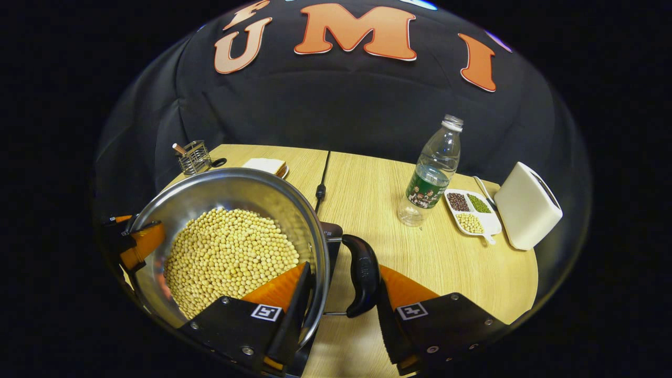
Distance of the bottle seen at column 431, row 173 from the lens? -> About 221 mm
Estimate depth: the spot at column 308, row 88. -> About 456 mm
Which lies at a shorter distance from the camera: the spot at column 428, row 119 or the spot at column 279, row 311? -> The spot at column 279, row 311
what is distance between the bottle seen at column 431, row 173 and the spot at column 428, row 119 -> About 382 mm
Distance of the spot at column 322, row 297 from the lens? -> About 96 mm
